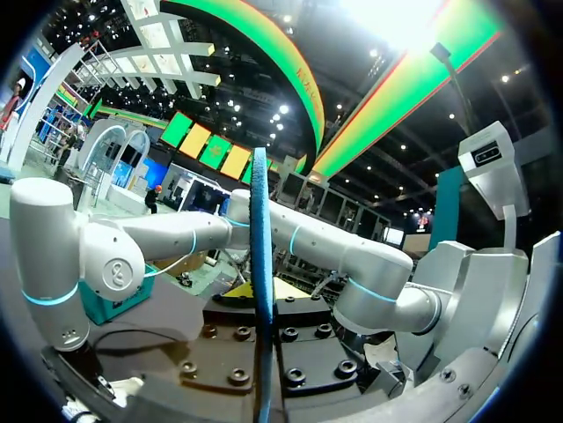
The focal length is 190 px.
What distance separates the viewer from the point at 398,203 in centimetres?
687.3

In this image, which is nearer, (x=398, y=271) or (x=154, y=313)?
(x=398, y=271)

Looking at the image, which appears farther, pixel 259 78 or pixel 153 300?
pixel 259 78

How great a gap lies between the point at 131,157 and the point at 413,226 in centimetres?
1079.5

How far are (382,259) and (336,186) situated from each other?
7.51 m

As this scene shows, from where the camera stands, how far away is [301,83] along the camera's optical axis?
3.79 metres

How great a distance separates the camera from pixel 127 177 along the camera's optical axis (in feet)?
14.90

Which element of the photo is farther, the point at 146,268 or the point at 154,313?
the point at 146,268

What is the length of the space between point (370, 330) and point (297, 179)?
2227mm

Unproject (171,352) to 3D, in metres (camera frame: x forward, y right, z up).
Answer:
(0.394, -0.326, -0.453)

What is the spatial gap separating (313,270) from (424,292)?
7.093 feet

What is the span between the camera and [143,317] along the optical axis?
18.82 inches

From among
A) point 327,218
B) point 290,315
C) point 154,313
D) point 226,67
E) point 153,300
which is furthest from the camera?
point 226,67

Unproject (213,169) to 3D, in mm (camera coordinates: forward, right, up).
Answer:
(6794, -2351, 1571)

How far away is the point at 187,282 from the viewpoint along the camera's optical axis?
8.160 feet

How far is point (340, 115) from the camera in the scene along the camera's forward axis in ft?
16.45

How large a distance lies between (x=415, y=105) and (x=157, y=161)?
8.49m

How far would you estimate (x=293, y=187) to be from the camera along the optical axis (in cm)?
239.5

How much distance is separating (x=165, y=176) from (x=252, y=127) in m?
3.99

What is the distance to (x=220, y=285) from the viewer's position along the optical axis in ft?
10.52

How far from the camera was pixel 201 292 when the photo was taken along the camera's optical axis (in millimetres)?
2552

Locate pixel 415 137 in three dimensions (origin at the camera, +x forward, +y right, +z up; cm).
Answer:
(414.7, 430.5, 221.1)

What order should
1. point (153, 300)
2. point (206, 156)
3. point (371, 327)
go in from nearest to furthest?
point (371, 327), point (153, 300), point (206, 156)
